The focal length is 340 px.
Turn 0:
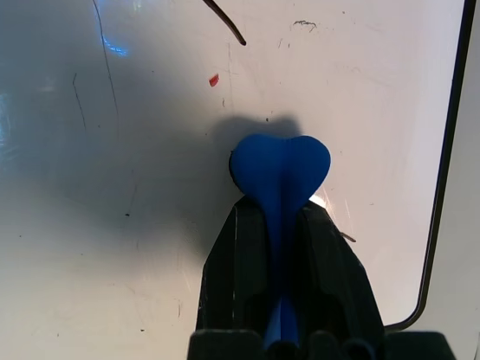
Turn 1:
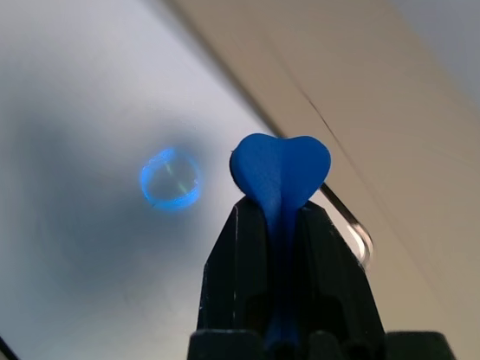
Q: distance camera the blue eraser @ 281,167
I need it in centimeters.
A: 11.6
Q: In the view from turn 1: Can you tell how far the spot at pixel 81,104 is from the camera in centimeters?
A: 21.4
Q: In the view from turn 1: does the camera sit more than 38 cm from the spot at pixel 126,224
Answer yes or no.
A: no
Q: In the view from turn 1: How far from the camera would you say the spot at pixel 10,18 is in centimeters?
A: 21.6
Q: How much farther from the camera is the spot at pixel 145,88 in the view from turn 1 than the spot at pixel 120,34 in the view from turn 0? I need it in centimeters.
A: 10.3
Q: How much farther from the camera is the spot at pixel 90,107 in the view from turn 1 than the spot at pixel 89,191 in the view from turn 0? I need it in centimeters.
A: 8.8
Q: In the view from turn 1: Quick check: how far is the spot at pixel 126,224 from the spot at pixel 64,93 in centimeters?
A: 9.1
